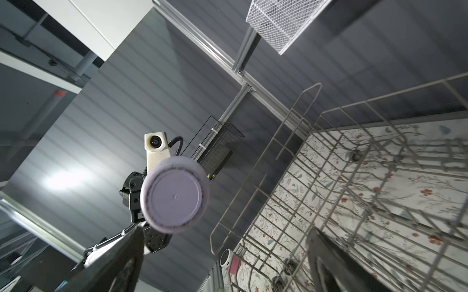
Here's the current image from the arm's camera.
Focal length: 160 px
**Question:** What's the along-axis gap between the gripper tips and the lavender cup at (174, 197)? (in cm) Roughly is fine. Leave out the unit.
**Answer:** 3

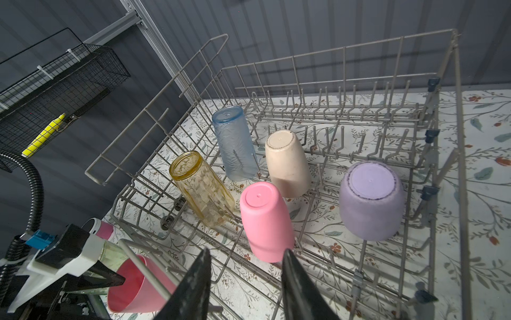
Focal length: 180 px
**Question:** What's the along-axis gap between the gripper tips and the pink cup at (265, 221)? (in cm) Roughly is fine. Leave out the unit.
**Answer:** 12

